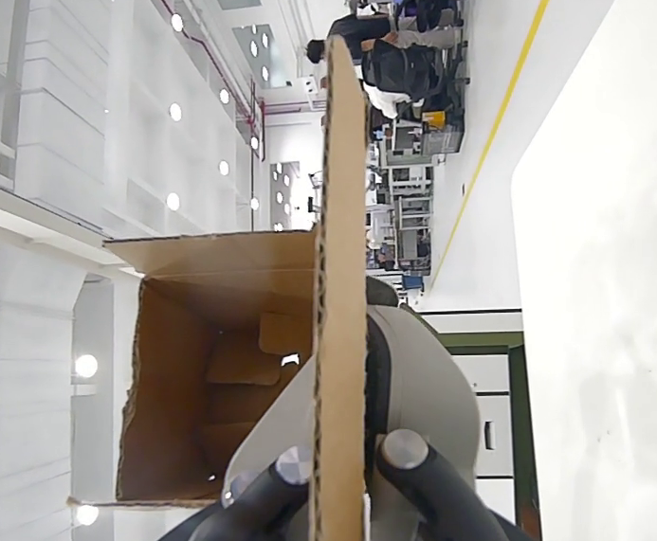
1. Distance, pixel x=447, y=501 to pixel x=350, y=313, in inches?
approximately 1.5 in
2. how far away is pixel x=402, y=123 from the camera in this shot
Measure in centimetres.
approximately 406.8 cm
